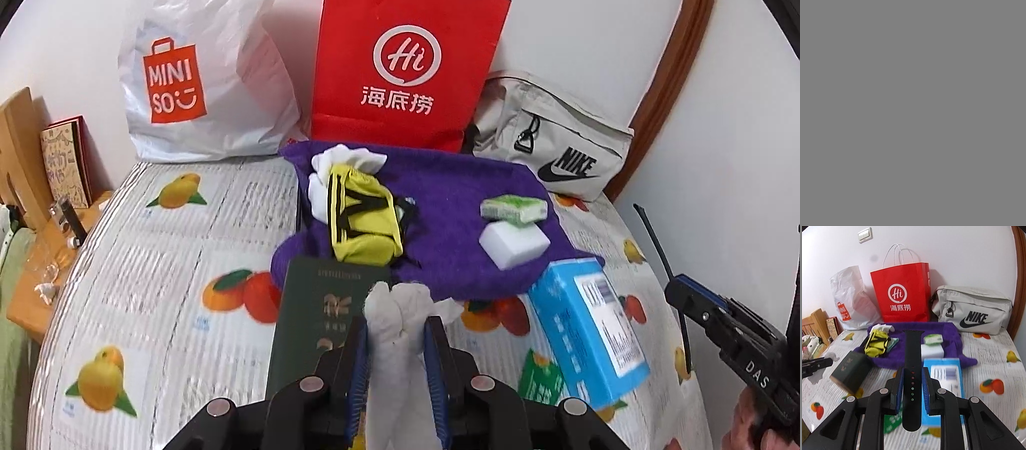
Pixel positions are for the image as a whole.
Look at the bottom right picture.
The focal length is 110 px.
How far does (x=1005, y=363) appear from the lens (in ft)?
0.874

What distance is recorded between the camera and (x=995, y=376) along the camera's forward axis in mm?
241

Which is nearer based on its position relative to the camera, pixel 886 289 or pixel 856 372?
pixel 856 372

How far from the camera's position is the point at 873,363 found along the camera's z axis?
0.314 metres

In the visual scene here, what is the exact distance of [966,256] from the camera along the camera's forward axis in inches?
13.77

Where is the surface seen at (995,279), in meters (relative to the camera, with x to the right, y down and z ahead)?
(0.400, -0.291, 0.364)

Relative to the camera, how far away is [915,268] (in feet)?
1.125

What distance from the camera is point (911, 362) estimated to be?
0.122 metres

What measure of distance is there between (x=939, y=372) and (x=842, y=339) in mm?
507

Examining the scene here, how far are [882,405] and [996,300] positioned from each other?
1.589ft

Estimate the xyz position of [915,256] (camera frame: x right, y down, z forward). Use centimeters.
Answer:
(0.8, -38.3, 40.8)

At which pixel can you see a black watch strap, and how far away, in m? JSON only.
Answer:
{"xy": [912, 363], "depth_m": 0.121}

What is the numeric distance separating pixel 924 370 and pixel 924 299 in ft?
1.173

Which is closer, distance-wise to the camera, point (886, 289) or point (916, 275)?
point (916, 275)

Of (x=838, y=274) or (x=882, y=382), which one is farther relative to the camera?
(x=838, y=274)

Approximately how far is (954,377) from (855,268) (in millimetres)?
544

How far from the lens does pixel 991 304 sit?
0.339m

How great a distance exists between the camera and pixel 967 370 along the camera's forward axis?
281 millimetres
